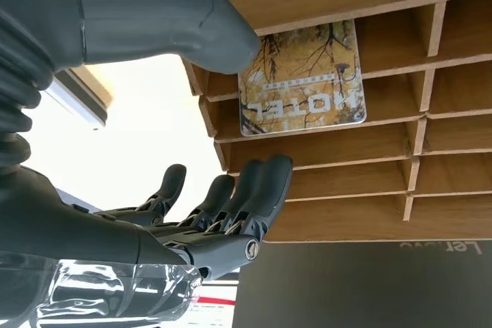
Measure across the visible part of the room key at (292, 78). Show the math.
True size: about 5.3 cm
Edge pixels: (239, 85), (360, 70)
Apparent size = sqrt((360 - 239)^2 + (85 - 70)^2) = 122 px
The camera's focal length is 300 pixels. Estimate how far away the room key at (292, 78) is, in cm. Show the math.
Depth = focal length * true size / apparent size = 300 * 5.3 / 122 = 13.0 cm
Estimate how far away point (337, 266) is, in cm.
26.5
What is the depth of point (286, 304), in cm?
25.2
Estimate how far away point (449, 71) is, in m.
0.142
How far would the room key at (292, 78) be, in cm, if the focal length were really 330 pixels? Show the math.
Depth = focal length * true size / apparent size = 330 * 5.3 / 122 = 14.3 cm
